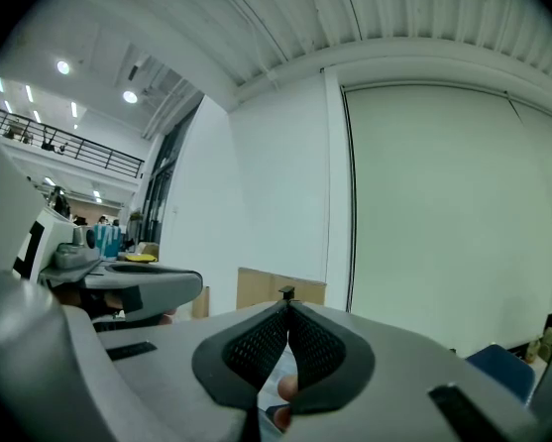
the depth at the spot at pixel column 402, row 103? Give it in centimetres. Depth: 79.5 cm.
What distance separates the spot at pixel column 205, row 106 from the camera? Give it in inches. The spot at pixel column 205, row 106 sits about 86.9 in away.
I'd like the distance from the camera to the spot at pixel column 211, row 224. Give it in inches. The camera is 50.3 in from the spot at pixel column 211, row 224.
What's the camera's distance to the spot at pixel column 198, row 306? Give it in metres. I'd estimate 1.085 m.
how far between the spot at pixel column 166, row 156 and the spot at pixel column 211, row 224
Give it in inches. approx 141.8 in
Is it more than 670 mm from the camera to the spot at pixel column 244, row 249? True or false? True.
